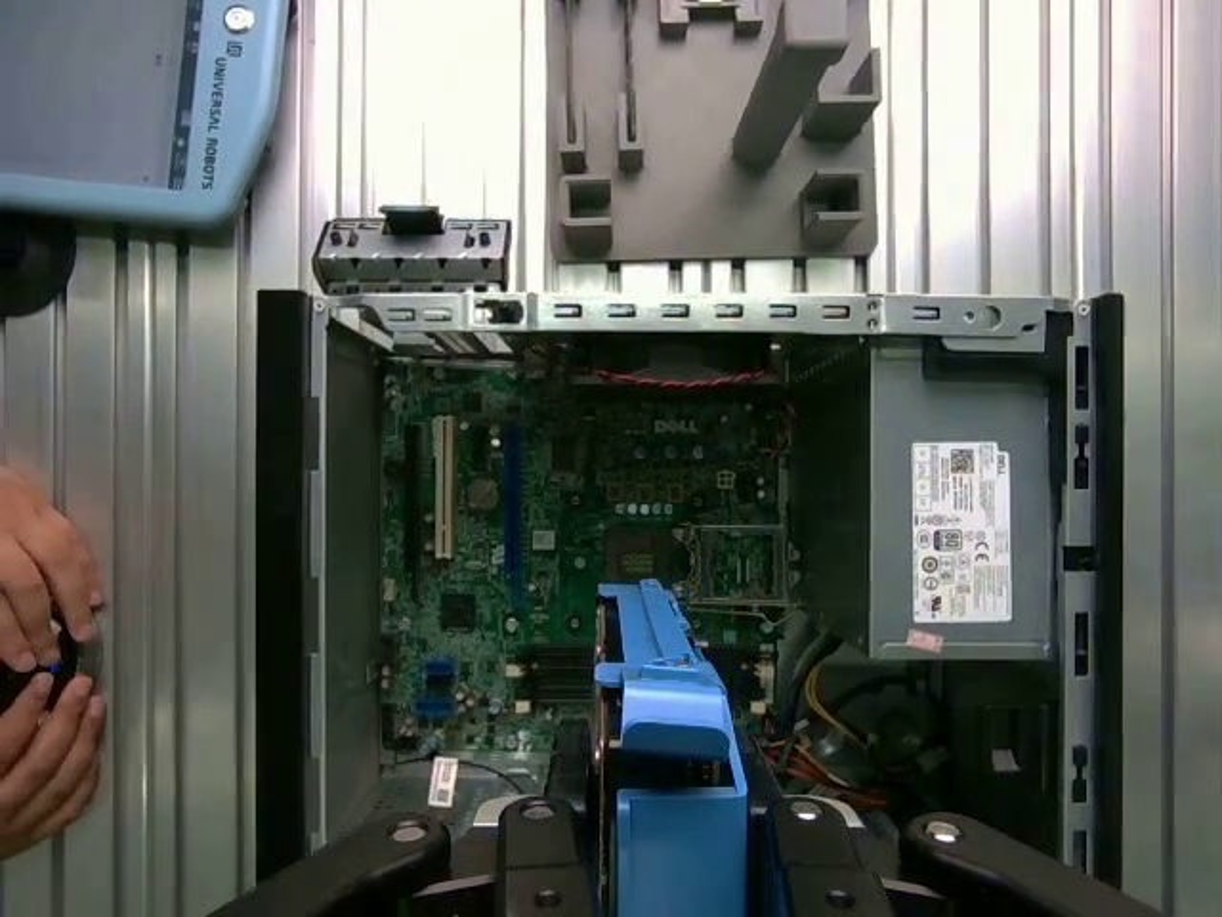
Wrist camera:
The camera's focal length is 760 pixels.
Q: Is the gripper opening of 0.019 meters wide enough to fit around the white sticker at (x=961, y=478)?
A: no
Q: If the robot picked up the motherboard at (x=541, y=488), which horizontal direction would it need to carry it to reach the white sticker?
A: right
